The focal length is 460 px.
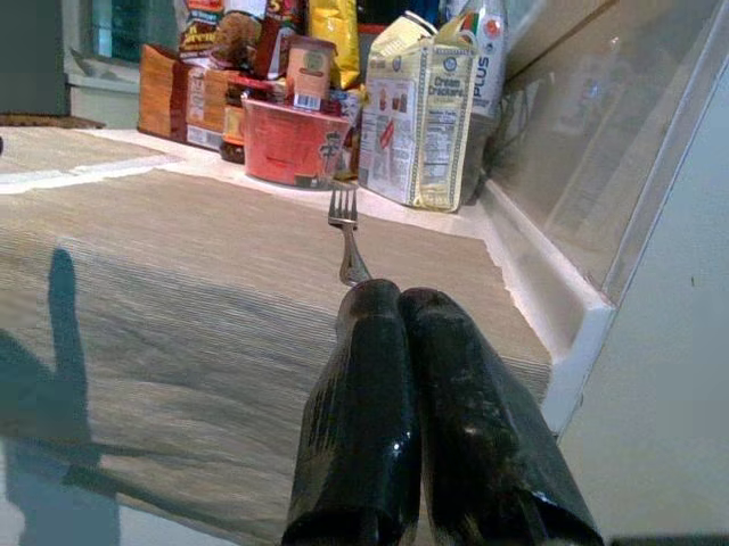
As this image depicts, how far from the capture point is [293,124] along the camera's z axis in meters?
0.49

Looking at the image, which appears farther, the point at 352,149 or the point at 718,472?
the point at 352,149

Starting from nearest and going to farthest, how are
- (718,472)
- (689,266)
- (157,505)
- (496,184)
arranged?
(689,266) < (718,472) < (157,505) < (496,184)

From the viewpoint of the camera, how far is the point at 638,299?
202 millimetres

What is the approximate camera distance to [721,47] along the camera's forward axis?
0.18m

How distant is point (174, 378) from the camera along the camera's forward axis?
0.26 meters

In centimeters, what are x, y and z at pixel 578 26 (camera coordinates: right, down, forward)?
(19.3, -21.8, 41.2)

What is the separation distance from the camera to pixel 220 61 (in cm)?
64.1

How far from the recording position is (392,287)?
9.3 cm

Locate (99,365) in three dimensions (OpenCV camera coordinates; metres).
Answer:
(-0.152, 0.057, 0.262)

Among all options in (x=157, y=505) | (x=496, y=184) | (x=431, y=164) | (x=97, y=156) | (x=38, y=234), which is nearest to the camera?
(x=38, y=234)

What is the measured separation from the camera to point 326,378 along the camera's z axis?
69mm

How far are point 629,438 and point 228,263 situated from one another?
227mm

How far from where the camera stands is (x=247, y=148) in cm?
53.0

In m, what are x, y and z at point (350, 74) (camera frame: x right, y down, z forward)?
(-0.019, -0.265, 0.628)

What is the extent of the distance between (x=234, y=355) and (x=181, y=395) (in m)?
0.05

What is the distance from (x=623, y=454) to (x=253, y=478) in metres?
0.20

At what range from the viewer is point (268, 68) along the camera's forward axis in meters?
0.63

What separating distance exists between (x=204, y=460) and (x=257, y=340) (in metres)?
0.10

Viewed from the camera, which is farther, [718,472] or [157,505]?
[157,505]

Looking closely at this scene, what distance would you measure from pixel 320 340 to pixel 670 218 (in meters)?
0.17

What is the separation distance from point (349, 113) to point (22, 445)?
508 millimetres

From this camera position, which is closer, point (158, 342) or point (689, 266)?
point (689, 266)
